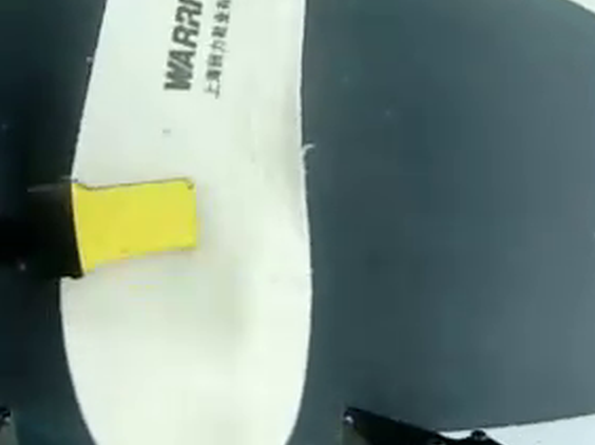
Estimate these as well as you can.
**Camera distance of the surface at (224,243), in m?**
about 0.141 m

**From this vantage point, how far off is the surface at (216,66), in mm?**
about 138 mm

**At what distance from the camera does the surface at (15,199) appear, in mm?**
about 269 mm

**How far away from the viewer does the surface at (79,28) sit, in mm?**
about 264 mm

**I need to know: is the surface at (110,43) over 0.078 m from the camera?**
yes

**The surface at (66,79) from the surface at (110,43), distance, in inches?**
about 6.8 in

